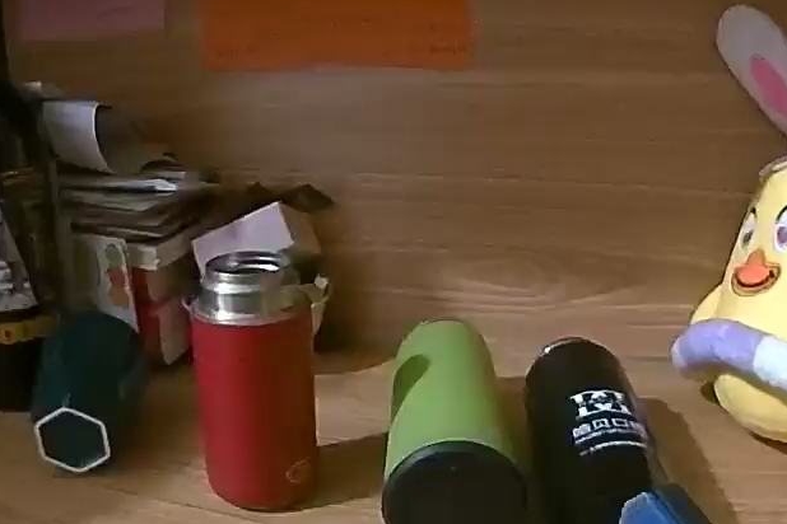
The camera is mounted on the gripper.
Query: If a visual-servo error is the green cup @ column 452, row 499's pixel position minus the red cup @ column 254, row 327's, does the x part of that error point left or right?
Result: right
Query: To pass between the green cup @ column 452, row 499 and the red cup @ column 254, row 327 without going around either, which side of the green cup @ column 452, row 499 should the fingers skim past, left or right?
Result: left
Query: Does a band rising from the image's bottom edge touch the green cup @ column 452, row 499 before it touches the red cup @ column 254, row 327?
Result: yes
